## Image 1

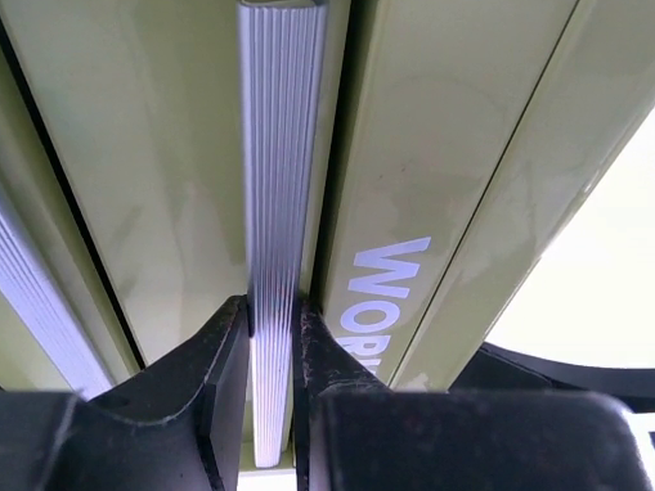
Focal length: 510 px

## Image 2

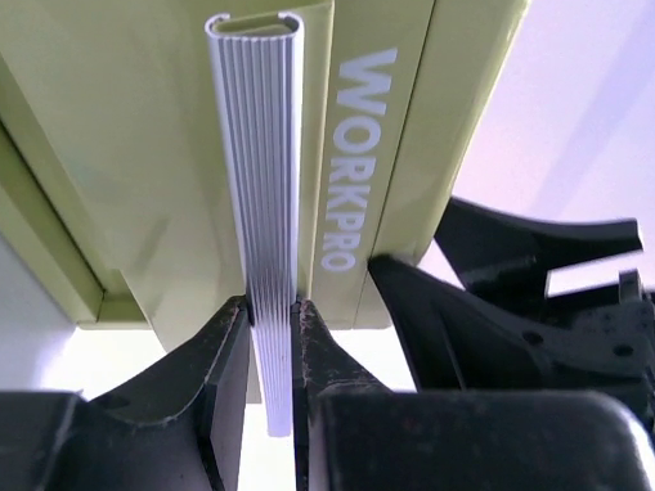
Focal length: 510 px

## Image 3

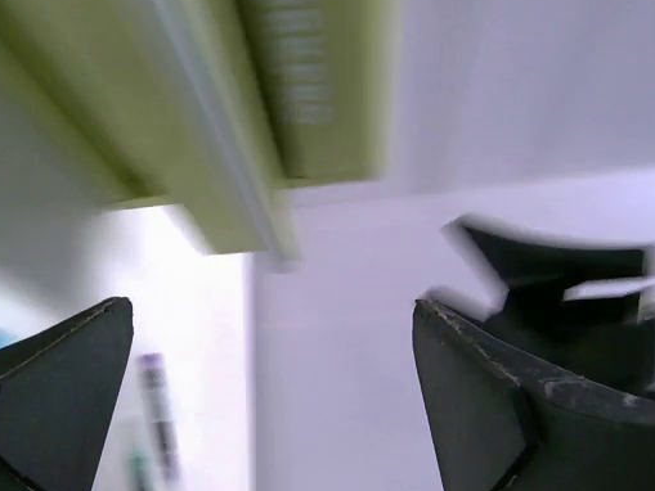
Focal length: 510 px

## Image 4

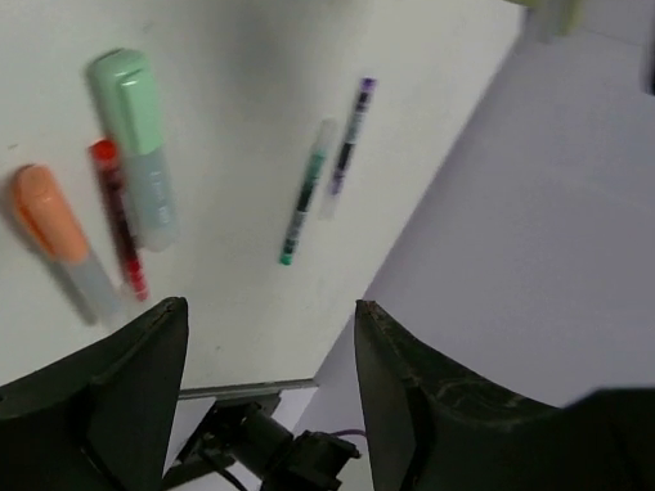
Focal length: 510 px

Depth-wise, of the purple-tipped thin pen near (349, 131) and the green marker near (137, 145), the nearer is the green marker.
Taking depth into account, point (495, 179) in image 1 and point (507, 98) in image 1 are 2 centimetres apart.
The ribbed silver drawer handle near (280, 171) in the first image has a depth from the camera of 10 centimetres.
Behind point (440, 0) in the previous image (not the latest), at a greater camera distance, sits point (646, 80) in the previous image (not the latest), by 15 centimetres.
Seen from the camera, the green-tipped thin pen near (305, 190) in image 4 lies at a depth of 44 centimetres.
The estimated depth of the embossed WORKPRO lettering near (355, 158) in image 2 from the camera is 20 centimetres.
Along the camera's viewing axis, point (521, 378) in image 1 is 27 centimetres out.
